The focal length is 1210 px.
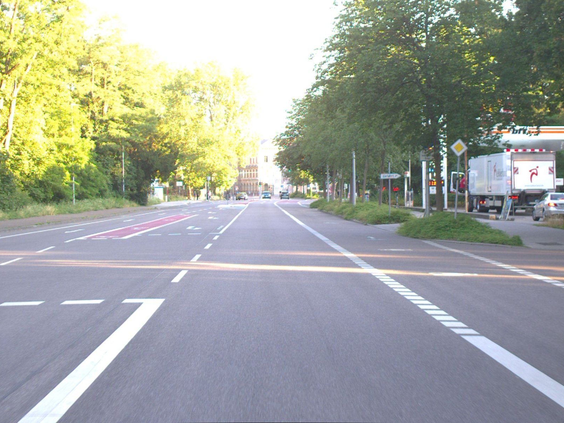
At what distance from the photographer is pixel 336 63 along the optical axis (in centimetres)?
4166

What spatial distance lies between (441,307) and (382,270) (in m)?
7.07

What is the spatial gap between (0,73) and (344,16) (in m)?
42.0

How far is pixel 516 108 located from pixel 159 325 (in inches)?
1186

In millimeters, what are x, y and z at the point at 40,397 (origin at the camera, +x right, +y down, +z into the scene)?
(-1789, 1370, 8926)

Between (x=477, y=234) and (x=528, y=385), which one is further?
(x=477, y=234)

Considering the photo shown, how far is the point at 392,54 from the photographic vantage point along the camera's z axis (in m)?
37.9

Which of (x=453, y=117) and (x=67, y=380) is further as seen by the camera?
(x=453, y=117)

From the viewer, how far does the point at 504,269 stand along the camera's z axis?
2406 cm

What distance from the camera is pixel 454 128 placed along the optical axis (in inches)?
1546

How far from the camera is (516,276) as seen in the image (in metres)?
21.9

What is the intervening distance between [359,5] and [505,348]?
31405 millimetres

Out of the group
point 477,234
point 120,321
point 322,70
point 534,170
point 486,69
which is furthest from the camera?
point 534,170

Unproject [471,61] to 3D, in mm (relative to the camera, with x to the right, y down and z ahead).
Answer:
(6054, -4771, 38637)

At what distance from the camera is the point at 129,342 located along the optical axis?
12028 mm

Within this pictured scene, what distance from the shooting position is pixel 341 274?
21973 millimetres

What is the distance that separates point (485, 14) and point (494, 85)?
275 cm

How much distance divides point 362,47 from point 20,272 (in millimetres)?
22765

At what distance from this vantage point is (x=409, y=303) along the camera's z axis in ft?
54.2

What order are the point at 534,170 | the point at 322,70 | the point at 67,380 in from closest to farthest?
the point at 67,380
the point at 322,70
the point at 534,170

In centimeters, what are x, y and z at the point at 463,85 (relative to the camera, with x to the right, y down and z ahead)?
(586, -405, 3912)

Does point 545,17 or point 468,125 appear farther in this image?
point 468,125

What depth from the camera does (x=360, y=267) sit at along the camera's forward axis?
2418cm
